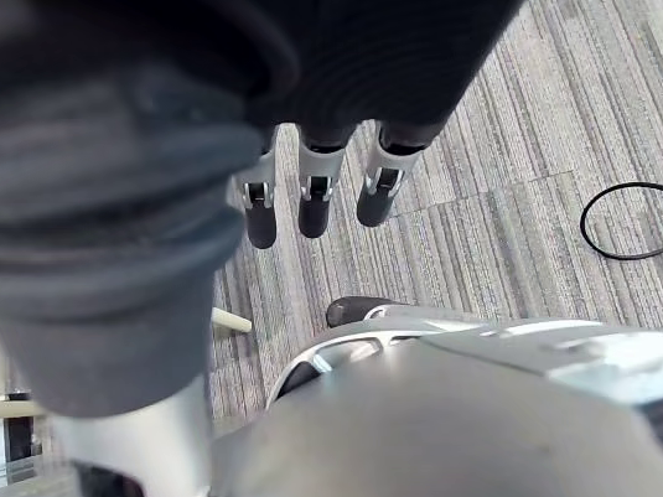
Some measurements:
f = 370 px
* **the point at (219, 120) distance from viewpoint:** 2.1 in.
* **the point at (637, 156) observed depth:** 23.9 in.
* **viewer distance to the point at (446, 192):** 24.9 in.
* **camera range to the point at (366, 277):** 24.4 in.
* **estimated 3D distance, the point at (504, 158) to the point at (449, 299):** 9.7 in.
* **the point at (637, 156) to the point at (219, 120) dist:** 29.2 in.
